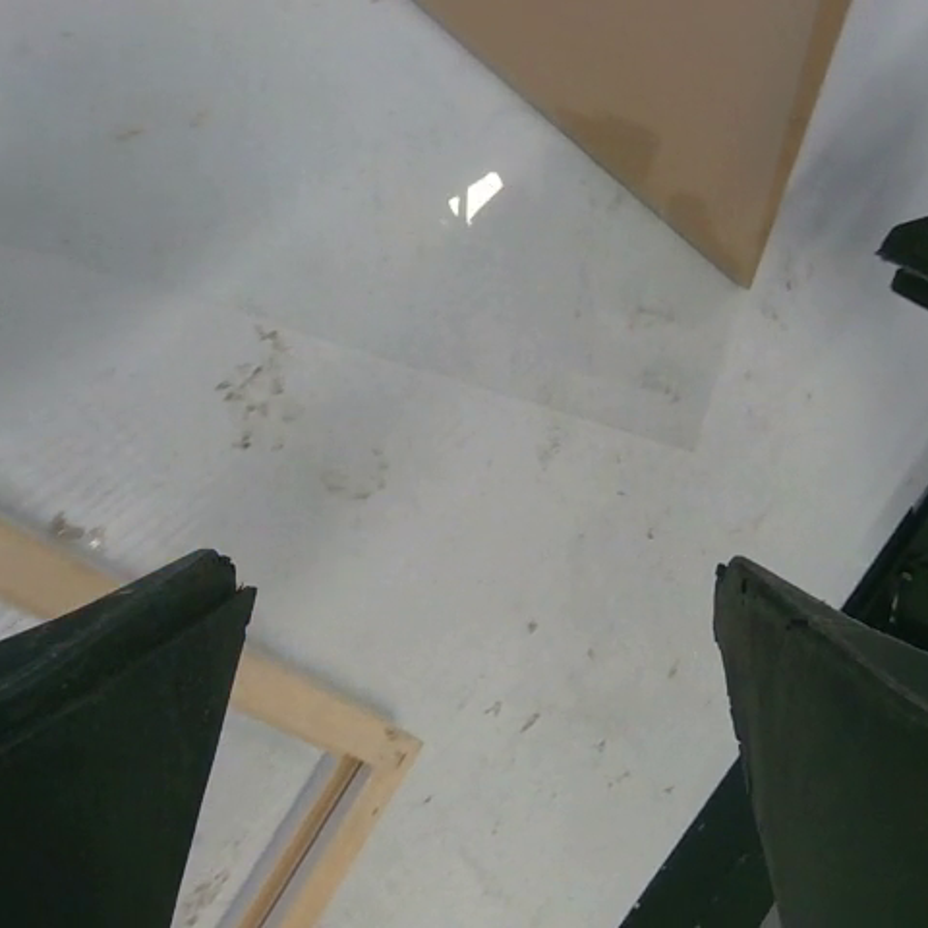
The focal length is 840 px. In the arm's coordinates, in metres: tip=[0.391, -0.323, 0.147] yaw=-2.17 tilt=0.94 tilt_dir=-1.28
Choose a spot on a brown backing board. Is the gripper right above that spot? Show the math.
Brown backing board: at (673, 82)
Where the gripper would land: (196, 458)
Gap right in the picture ~ 0.205 m
Gap up in the picture ~ 0.135 m
Picture right, in the arm's axes = (cos(yaw), sin(yaw)) = (cos(-2.17), sin(-2.17)) = (-0.564, -0.826)
Picture up, in the arm's axes = (-sin(yaw), cos(yaw)) = (0.826, -0.564)
Move = gap right * picture right + gap up * picture up = 0.205 * (-0.564, -0.826) + 0.135 * (0.826, -0.564) = (-0.004, -0.245) m
Goal = tip + move = (0.391, -0.323) + (-0.004, -0.245) = (0.387, -0.568) m
Length of the move = sqrt((-0.004)**2 + (-0.245)**2) = 0.245 m
Lined up (within 0.02 m)? 0.245 >= 0.02, so no
